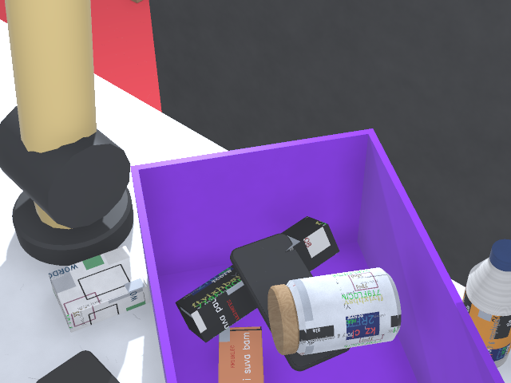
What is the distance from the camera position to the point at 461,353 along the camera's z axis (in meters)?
0.72

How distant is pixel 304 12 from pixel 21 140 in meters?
0.65

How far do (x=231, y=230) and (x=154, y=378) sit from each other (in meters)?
0.18

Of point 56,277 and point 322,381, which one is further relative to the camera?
point 56,277

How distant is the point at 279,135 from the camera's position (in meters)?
1.64

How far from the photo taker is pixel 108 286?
0.92 metres

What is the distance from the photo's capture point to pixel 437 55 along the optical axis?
4.146 feet

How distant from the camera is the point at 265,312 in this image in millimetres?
819

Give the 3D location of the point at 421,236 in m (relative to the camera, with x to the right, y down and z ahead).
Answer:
(0.154, 0.042, 0.772)

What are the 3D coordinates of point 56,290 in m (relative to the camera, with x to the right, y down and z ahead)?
(-0.219, 0.108, 0.913)

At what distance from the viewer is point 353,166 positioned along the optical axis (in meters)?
0.91

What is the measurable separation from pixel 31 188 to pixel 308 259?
0.31 meters

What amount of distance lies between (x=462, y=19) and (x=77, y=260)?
25.41 inches

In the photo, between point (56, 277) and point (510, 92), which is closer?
point (56, 277)

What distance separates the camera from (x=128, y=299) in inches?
36.08

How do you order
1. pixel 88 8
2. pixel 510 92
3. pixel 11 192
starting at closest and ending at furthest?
pixel 88 8
pixel 11 192
pixel 510 92

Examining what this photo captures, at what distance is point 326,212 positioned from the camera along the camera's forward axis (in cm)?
95.1
